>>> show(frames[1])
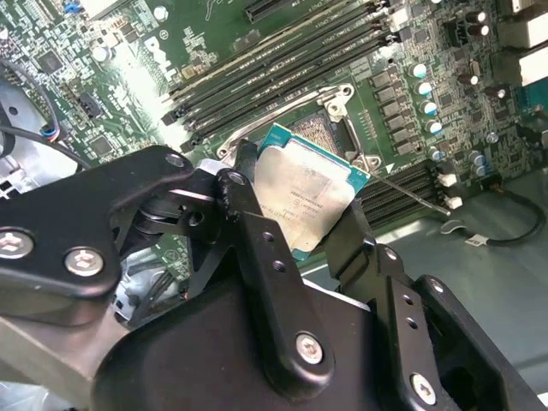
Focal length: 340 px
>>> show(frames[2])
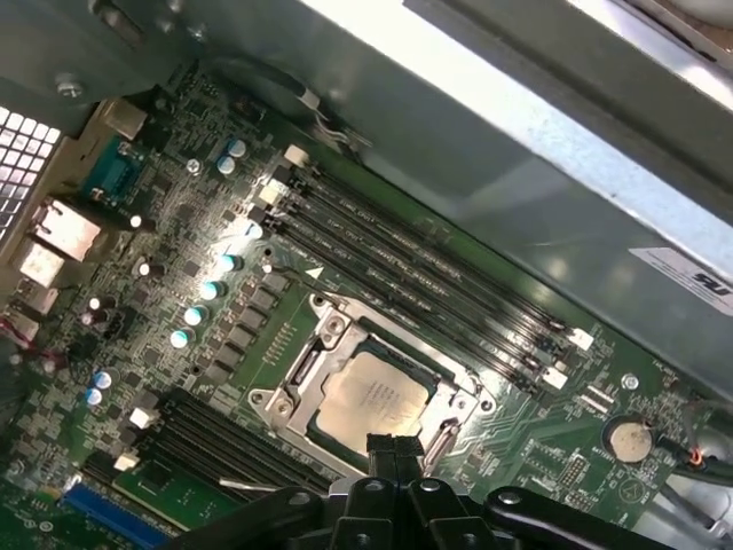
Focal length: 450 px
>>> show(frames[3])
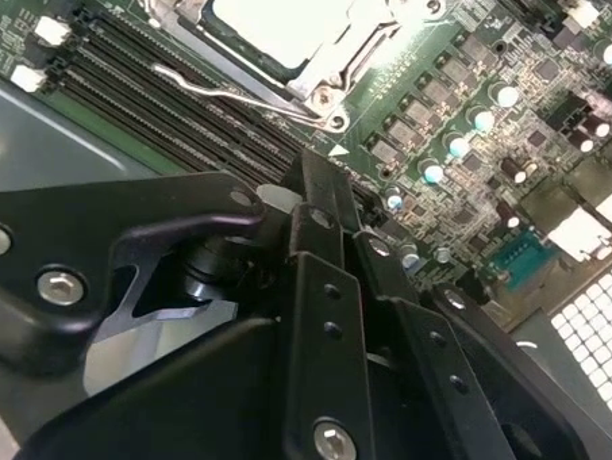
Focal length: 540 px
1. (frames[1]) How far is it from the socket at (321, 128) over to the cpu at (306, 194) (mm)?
110 mm.
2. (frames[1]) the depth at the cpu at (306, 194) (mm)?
138 mm.
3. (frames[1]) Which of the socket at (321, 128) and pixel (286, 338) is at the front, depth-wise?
Pixel (286, 338).
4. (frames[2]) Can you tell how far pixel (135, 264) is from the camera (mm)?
212 mm.
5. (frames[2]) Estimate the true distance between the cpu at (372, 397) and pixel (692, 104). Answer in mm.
174 mm.
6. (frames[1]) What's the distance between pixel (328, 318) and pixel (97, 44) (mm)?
218 mm.
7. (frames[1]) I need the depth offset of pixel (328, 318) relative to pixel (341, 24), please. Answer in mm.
-122 mm.
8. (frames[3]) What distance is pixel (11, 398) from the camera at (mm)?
64 mm.
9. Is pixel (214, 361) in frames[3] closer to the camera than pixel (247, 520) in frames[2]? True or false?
True.
